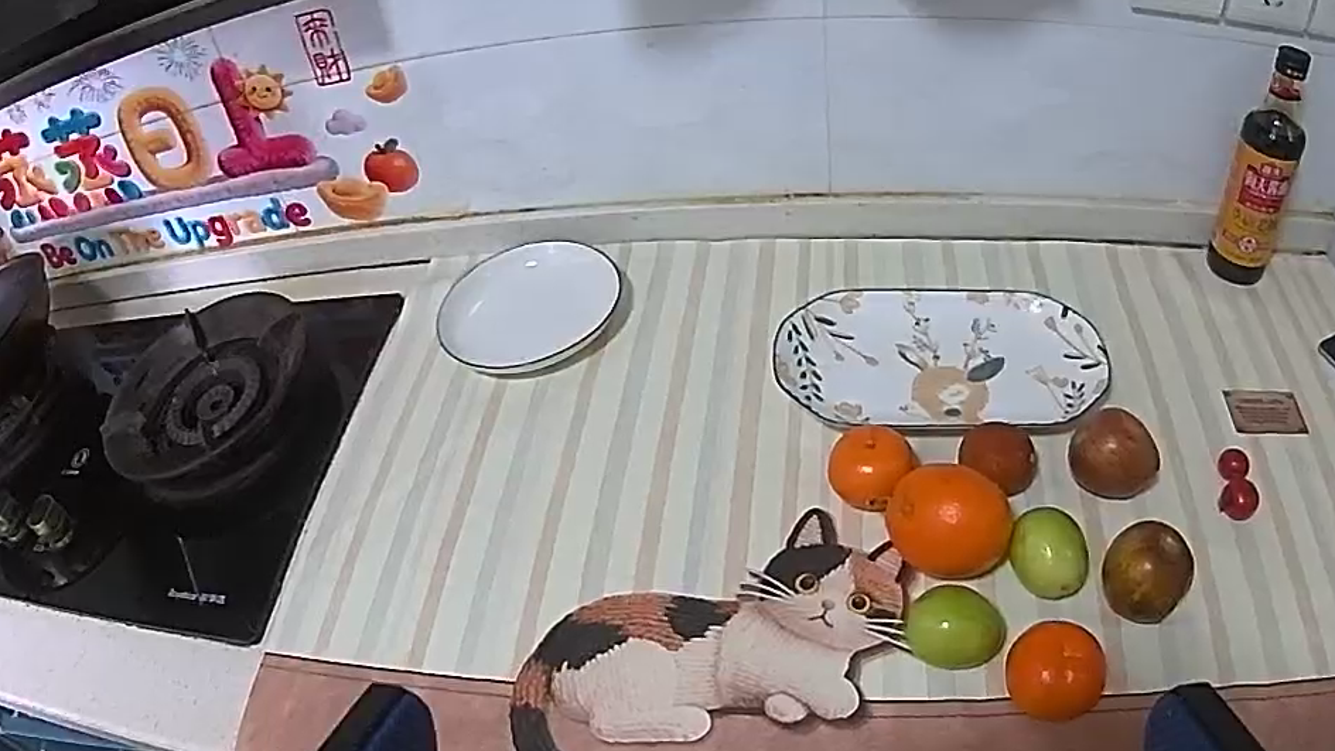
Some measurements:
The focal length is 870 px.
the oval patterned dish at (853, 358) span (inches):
10.9
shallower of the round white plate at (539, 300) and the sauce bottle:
sauce bottle
